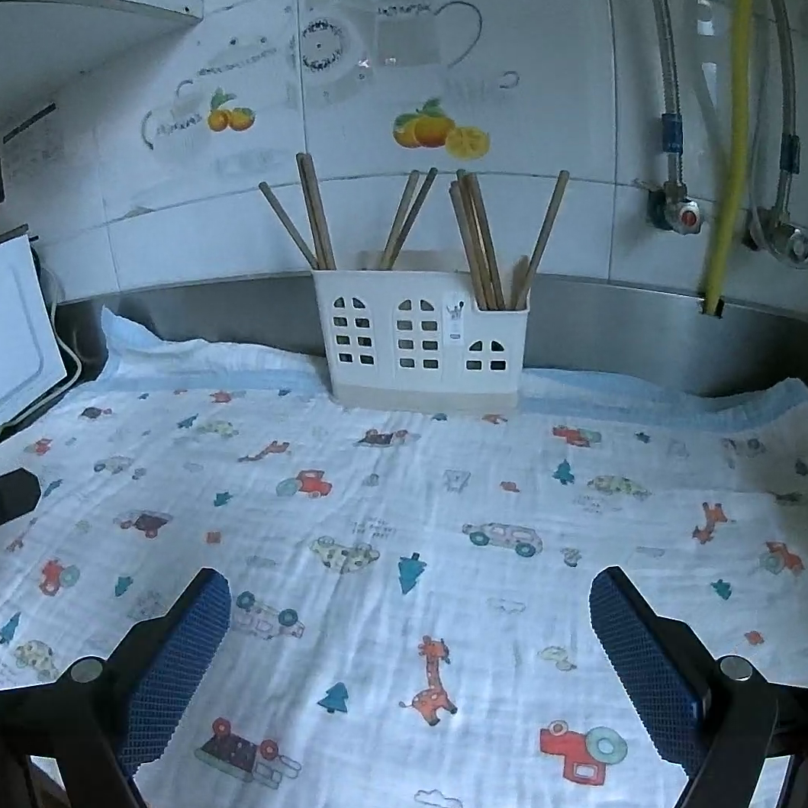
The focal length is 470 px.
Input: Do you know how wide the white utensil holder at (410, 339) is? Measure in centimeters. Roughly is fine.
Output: 19 cm
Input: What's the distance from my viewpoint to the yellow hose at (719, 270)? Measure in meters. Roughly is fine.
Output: It's about 0.40 m away.
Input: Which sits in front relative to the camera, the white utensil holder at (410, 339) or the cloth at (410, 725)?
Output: The cloth is nearer.
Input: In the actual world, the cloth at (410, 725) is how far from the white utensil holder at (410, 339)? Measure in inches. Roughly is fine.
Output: 12 in or so.
